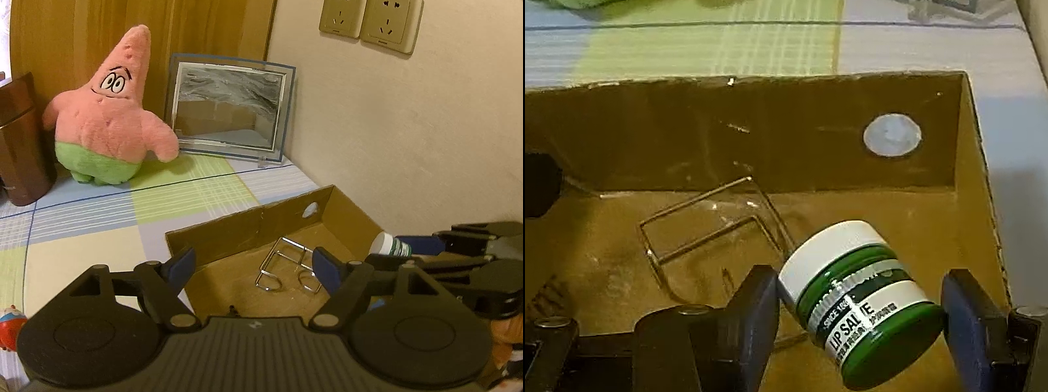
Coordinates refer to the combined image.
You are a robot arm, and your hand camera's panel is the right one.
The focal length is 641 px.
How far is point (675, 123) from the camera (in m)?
0.269
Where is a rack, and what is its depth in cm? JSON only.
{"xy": [710, 232], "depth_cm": 27.7}
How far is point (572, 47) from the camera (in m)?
0.404
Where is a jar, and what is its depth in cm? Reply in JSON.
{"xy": [859, 305], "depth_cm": 12.6}
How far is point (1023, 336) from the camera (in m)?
0.097
